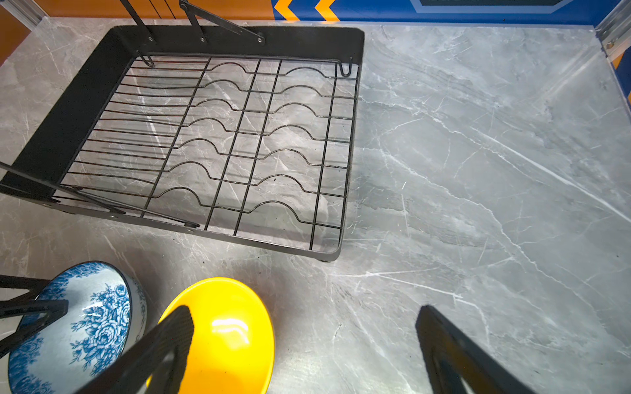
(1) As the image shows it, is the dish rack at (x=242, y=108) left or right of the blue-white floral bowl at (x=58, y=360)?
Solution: Right.
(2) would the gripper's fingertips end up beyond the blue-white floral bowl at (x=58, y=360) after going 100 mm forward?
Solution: Yes.
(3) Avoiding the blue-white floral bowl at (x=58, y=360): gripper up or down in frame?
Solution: Up.
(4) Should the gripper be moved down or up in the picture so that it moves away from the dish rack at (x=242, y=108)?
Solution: Down.
